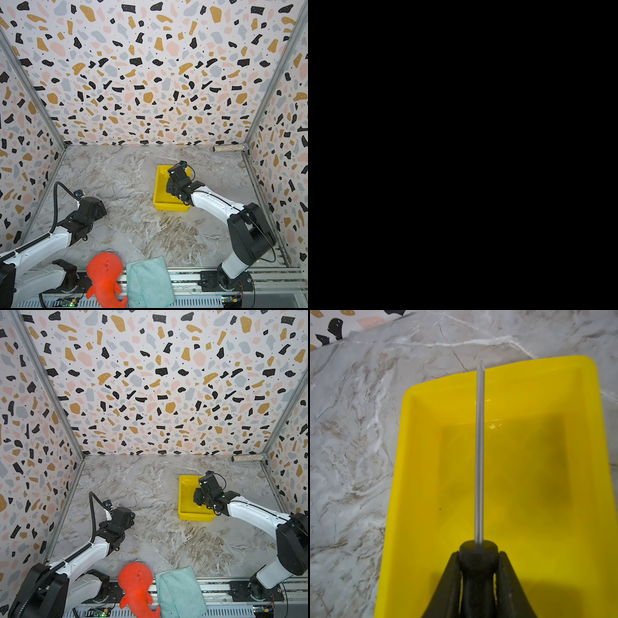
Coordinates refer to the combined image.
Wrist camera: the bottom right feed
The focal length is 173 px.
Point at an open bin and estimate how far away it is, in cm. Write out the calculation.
Location: (593, 390)
Edges: (392, 486), (612, 486)
Span in the image = 612 − 392 = 220 px
Physical span ≈ 17.5 cm
Depth = focal length × physical span / span in the image = 173 × 17.5 / 220 = 13.8 cm
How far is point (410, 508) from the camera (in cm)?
17.0
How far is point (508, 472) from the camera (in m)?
0.206
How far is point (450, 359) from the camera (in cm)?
27.5
